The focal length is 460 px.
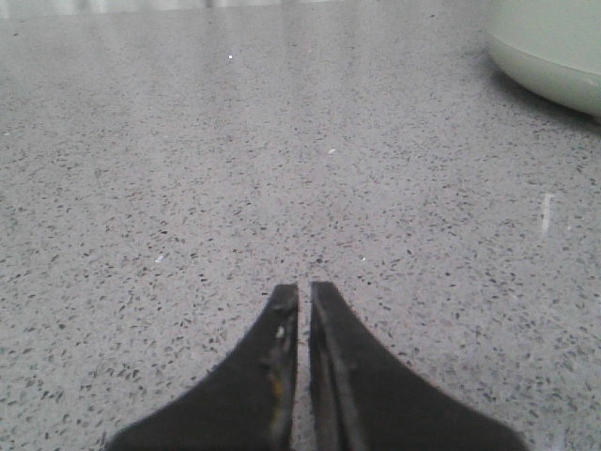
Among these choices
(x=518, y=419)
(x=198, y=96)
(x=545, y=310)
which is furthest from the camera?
(x=198, y=96)

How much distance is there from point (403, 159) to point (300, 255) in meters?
0.10

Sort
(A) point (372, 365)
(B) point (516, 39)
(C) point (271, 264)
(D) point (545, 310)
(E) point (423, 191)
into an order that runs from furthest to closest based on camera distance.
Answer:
1. (B) point (516, 39)
2. (E) point (423, 191)
3. (C) point (271, 264)
4. (D) point (545, 310)
5. (A) point (372, 365)

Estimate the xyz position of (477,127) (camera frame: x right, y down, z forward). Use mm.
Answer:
(109, -49, 289)

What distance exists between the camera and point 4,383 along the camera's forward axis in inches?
6.10

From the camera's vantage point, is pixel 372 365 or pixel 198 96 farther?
pixel 198 96

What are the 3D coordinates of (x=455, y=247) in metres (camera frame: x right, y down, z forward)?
(0.066, 0.017, 0.198)

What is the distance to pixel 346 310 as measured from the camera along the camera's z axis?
0.10 m

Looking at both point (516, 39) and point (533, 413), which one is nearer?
point (533, 413)

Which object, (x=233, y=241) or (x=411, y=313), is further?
(x=233, y=241)

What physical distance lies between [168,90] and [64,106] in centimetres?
7.7

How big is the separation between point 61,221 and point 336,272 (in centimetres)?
14.0

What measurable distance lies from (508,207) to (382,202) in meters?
0.06

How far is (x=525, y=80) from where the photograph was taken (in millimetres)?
294

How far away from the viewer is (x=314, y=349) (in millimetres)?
99

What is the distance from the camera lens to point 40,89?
383 millimetres

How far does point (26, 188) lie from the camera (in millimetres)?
257

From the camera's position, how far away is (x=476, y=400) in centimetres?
14.2

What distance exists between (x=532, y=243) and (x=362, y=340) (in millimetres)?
144

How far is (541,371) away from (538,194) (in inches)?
4.18

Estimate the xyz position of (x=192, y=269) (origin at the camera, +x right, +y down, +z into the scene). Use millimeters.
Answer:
(-46, 26, 196)

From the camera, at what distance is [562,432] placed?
13.2cm

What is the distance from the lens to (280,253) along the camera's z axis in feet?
0.66
